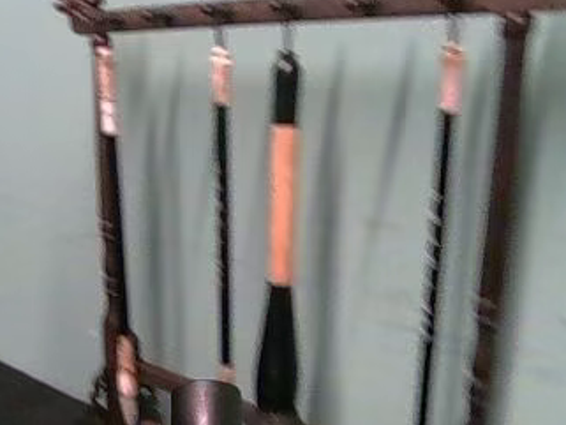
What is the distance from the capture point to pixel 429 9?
0.306m

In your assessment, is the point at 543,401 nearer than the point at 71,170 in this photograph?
Yes

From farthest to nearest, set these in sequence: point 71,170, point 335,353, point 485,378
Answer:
point 71,170
point 335,353
point 485,378

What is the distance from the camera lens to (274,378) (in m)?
0.366

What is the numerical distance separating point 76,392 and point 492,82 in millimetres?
460

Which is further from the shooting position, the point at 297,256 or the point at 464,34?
the point at 297,256

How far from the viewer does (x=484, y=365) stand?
0.325 m

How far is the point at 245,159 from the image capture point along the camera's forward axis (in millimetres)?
454

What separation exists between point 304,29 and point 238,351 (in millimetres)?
222

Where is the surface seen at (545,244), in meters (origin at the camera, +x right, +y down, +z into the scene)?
(0.124, 0.016, 0.354)

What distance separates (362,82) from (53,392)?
1.405 feet

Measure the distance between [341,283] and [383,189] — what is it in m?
0.064

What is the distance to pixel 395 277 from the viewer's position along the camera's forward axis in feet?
1.332

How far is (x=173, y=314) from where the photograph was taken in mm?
524

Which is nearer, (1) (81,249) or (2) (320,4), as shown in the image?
(2) (320,4)

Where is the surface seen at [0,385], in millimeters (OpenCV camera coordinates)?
(-276, 170, 641)

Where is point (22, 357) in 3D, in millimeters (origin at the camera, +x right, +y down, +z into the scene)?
(-265, 148, 673)

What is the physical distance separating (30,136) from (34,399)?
0.244 metres

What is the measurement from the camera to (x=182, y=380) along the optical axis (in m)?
0.447

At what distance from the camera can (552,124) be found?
343 mm

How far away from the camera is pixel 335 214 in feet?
1.376

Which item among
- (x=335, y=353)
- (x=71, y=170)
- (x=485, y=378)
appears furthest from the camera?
(x=71, y=170)

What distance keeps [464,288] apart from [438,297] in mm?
61
